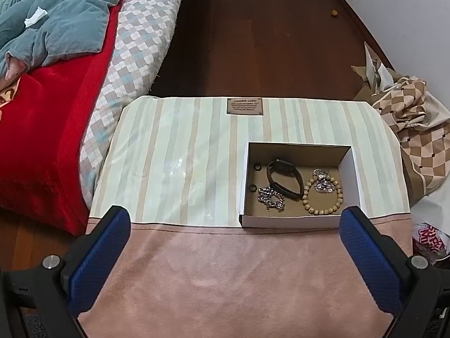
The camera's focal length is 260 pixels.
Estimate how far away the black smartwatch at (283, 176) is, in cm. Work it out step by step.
True size ≈ 7.5 cm
Edge pixels: (266, 168), (304, 187)
Size in the image = √((304 - 266)² + (187 - 168)²) = 42 px
Distance = focal length × true size / size in the image = 260 × 7.5 / 42 = 46.4 cm
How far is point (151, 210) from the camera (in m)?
0.412
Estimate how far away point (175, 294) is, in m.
0.331
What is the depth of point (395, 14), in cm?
103.8
